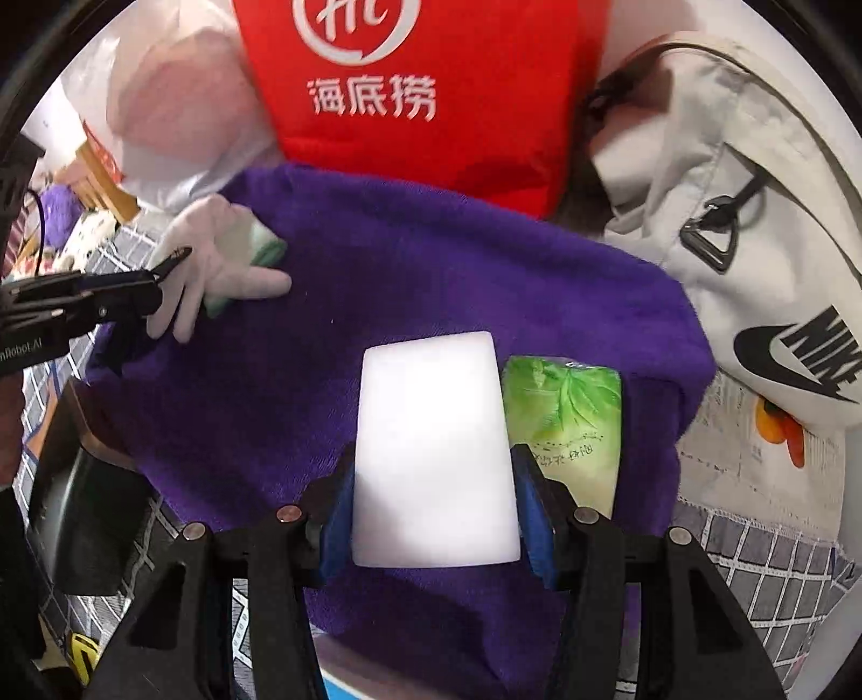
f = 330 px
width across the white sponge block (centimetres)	4.9
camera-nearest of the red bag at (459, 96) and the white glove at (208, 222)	red bag
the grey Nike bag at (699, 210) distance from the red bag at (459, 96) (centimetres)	13.5
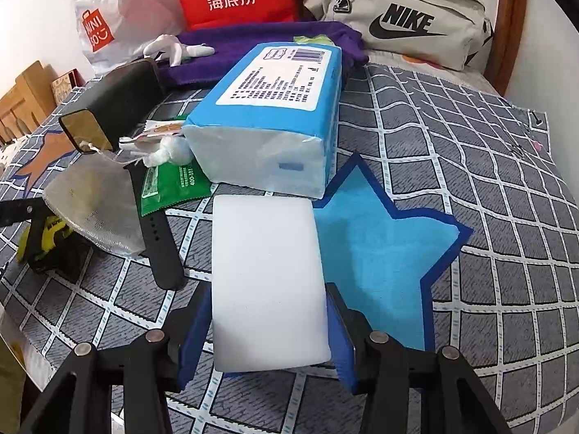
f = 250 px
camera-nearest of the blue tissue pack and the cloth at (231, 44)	blue tissue pack
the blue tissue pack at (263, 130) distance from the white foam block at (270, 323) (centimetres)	9.7
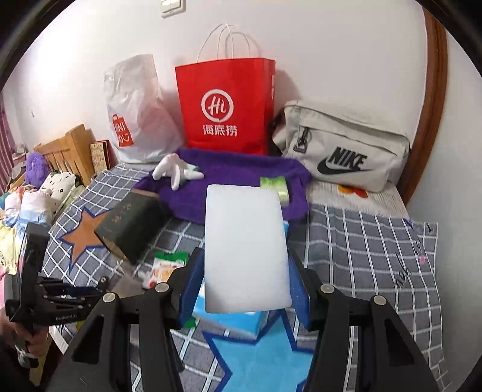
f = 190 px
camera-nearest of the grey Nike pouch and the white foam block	white foam block
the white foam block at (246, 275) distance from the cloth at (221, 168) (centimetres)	38.9
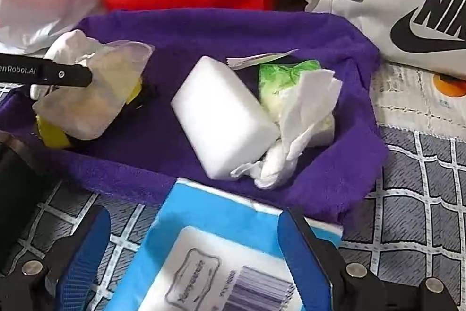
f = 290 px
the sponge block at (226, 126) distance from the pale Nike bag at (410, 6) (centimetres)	21.1
